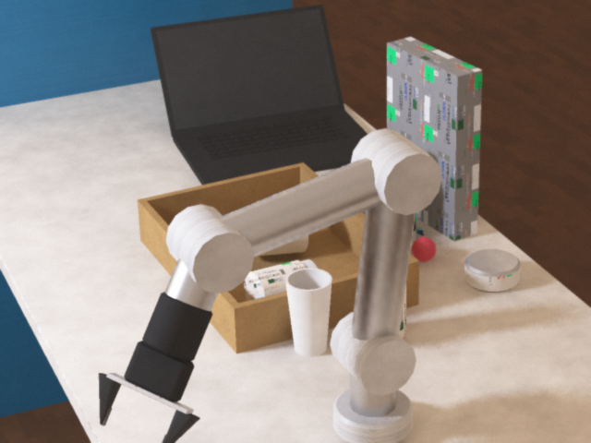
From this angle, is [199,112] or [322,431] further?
[199,112]

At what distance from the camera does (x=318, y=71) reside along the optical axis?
9.697 feet

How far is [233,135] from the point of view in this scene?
112.47 inches

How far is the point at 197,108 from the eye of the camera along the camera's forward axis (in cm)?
288.4

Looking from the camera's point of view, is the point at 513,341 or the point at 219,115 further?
the point at 219,115

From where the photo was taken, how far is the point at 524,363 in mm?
2146

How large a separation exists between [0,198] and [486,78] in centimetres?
267.3

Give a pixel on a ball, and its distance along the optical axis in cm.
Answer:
(424, 249), 239.5 cm

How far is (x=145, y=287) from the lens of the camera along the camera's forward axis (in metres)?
2.371

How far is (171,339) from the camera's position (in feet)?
5.964

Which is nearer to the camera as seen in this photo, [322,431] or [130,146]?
[322,431]

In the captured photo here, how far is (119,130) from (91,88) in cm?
21.9

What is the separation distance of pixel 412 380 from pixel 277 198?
1.359 ft

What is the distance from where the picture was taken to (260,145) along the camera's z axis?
9.224 feet

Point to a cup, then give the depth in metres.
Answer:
[309,309], 2.133 metres

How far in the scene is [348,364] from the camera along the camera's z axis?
1.944 metres

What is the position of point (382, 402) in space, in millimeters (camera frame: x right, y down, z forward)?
(113, 235, 1968)

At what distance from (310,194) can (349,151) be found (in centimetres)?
95.4

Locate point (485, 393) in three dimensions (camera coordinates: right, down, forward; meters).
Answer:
(0.259, 0.235, 2.080)
